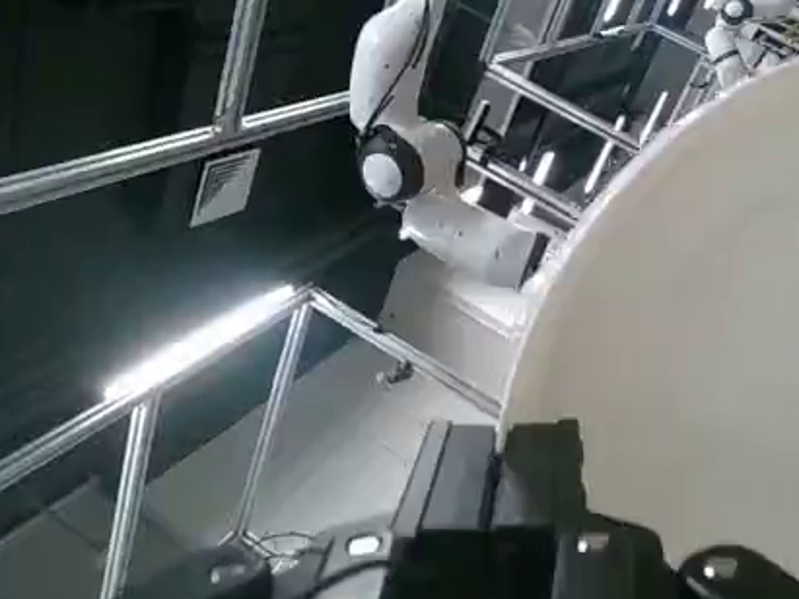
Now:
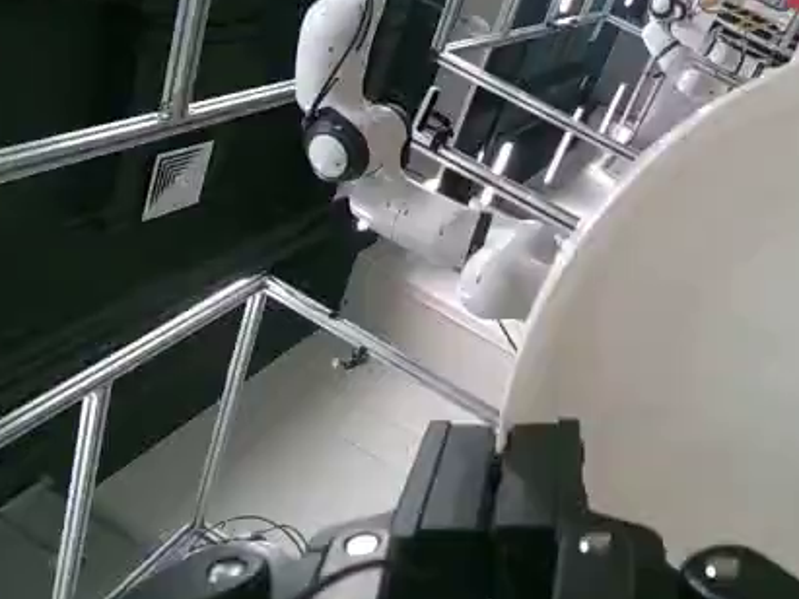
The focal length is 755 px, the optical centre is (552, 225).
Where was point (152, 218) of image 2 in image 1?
[199, 225]
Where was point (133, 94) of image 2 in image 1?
[183, 103]
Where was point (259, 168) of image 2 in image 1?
[305, 176]
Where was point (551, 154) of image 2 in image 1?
[591, 164]
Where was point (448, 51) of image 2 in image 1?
[496, 63]
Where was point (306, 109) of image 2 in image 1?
[360, 127]
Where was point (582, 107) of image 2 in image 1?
[623, 117]
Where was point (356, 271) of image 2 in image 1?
[398, 280]
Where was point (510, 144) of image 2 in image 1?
[551, 154]
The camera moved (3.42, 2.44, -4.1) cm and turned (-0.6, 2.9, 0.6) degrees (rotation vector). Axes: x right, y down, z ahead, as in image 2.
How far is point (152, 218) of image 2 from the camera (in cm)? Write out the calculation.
Match in image 1: (199, 225)
Lens distortion: small
With the camera's turn undone = (199, 225) rotated by (0.6, -2.9, -0.6) degrees = (151, 221)
Shift in y = 221 - 218 = 3 px, too small to triangulate
Depth ≈ 421.5 cm
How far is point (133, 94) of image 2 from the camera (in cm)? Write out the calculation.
Match in image 1: (183, 103)
Lens distortion: small
With the camera's turn undone = (183, 103) rotated by (0.6, -2.9, -0.6) degrees = (132, 96)
Shift in y = 96 - 94 = 2 px, too small to triangulate
Depth ≈ 351.4 cm
